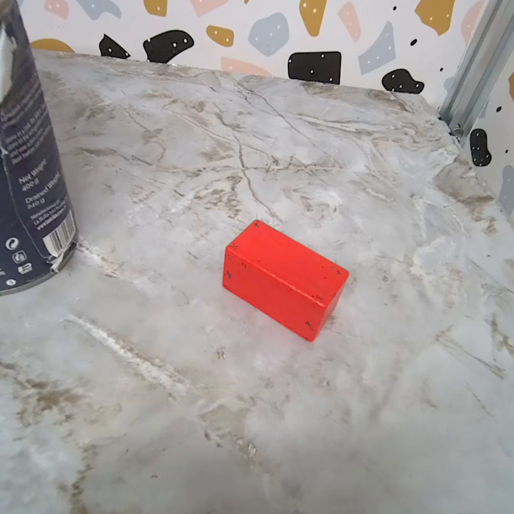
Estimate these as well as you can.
Input: Whats the length of the small red block at <276, 274>
Use centimeters.
Output: Roughly 6.0 centimeters at its longest.
Input: Let's figure out how wide the small red block at <276, 274> is. Use centimeters.
Output: My estimate is 3.8 centimeters.
